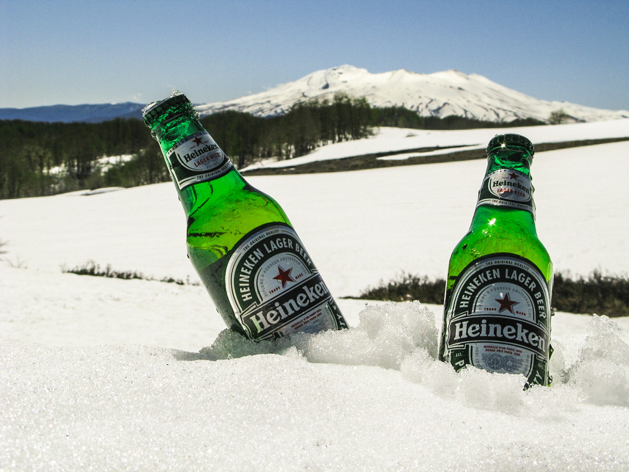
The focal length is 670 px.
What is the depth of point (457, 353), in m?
0.373
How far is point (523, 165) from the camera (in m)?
0.435
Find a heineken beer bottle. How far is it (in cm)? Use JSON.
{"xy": [501, 276], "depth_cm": 37.9}
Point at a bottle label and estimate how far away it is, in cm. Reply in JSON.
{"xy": [500, 318], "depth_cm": 37.0}
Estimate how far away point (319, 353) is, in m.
0.372
